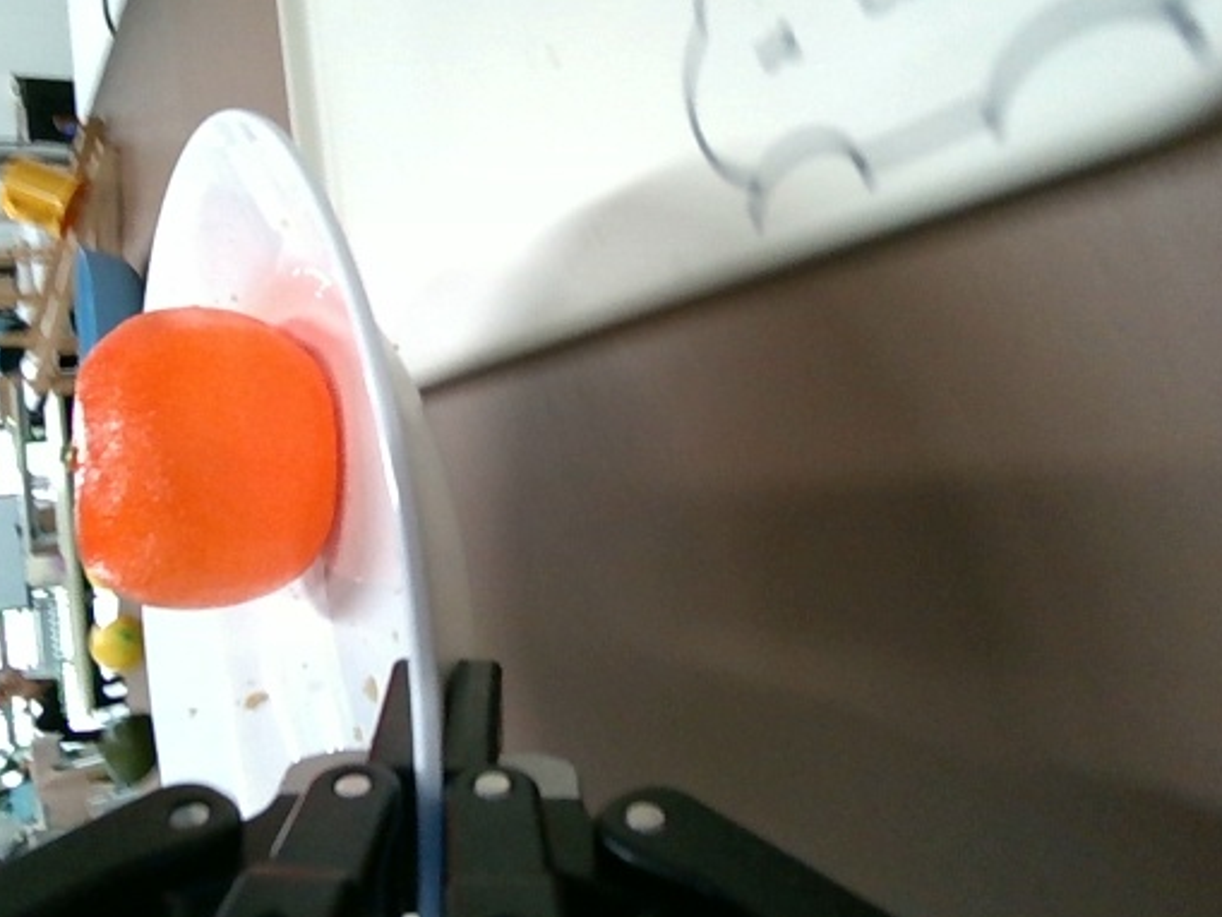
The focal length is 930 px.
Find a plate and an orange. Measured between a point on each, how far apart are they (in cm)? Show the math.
Plate: at (270, 682), depth: about 25.4 cm
Orange: at (210, 435), depth: about 19.9 cm
Offset across the image: about 7.1 cm
Depth offset = 25.4 - 19.9 = 5.5 cm
Distance = sqrt(offset across the image^2 + depth offset^2) = sqrt(7.1^2 + 5.5^2) = 9.0 cm
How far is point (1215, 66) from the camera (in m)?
0.124
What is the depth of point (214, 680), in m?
0.271
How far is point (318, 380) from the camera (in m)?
0.218
